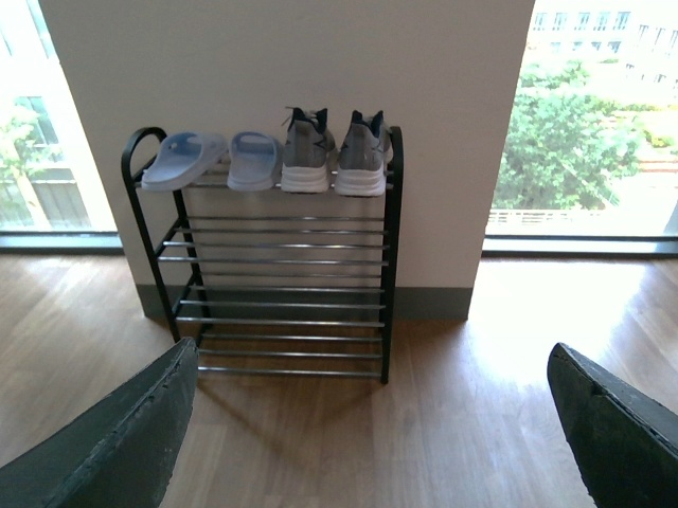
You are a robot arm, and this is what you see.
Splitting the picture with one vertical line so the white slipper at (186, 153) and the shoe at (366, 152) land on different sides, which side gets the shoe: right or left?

Right.

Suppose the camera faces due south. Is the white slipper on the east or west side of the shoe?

East.

